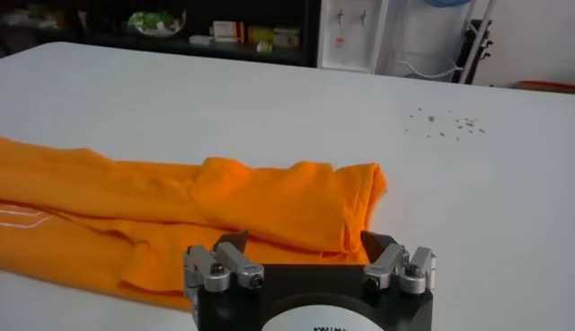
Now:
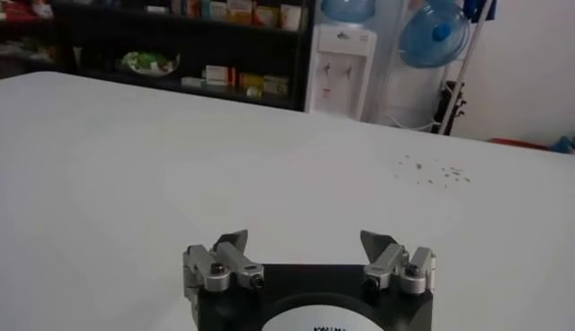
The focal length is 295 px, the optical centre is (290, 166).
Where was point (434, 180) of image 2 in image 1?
[446, 133]
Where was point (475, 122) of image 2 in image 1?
[500, 65]
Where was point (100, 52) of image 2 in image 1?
[105, 15]
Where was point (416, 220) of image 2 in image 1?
[425, 175]
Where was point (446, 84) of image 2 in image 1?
[471, 23]
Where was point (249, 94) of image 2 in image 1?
[259, 50]
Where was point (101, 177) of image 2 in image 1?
[121, 147]
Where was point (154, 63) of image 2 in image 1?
[160, 23]
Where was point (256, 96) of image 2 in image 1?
[266, 51]
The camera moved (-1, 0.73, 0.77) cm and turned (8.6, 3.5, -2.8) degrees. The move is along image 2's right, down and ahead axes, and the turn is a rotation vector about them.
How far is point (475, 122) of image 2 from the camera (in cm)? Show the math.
Same point in image 1: (500, 65)
Lens distortion: small
With the camera's turn undone = (500, 65) rotated by (-8.6, -3.5, 2.8) degrees = (470, 124)
Shift in x = 470 - 475 = -5 px, too small to triangulate
Depth: about 178.6 cm
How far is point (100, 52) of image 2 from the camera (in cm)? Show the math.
Same point in image 1: (105, 15)
Lens distortion: small
With the camera's turn undone = (105, 15) rotated by (-8.6, -3.5, 2.8) degrees = (99, 54)
Shift in y = 54 - 52 = 2 px, too small to triangulate
Depth: about 189.9 cm
